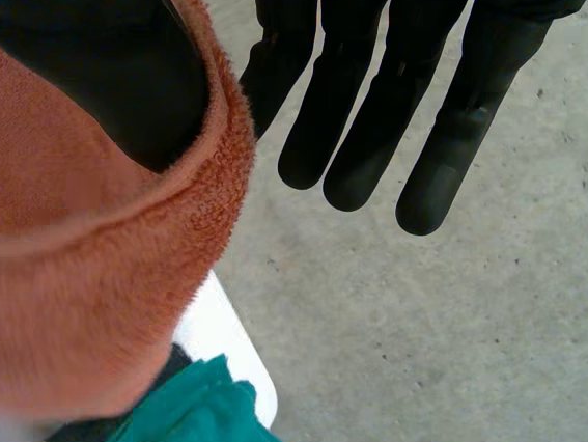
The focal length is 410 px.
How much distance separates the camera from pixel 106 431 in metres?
0.354

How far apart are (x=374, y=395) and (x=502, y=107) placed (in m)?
0.510

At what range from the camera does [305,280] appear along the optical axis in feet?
2.324

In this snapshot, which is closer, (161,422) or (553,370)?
(161,422)

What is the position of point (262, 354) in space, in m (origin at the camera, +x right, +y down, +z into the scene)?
(-0.057, 0.245, 0.749)

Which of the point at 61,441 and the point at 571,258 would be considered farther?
the point at 571,258

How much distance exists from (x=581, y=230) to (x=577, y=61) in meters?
0.239

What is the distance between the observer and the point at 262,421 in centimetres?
66.3

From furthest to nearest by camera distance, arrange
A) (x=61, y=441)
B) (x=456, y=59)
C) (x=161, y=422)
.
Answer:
(x=456, y=59)
(x=161, y=422)
(x=61, y=441)

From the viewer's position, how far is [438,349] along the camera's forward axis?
2.187ft

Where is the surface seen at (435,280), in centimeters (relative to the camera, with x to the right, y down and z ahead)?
(22.6, 9.6, 65.3)

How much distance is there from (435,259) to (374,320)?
0.142 m

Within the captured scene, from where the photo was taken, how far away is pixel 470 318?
646 mm

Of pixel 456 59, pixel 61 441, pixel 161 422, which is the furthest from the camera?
pixel 456 59

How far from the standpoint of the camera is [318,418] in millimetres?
739

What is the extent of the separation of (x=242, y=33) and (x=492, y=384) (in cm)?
70.2

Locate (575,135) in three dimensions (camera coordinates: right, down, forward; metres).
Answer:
(0.400, -0.122, 0.575)

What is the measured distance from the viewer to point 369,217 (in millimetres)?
665

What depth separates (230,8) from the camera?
0.674m

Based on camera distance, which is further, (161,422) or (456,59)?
(456,59)

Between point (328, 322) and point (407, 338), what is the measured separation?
0.439 ft

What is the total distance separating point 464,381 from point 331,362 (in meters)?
0.220

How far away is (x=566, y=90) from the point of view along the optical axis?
1.868ft
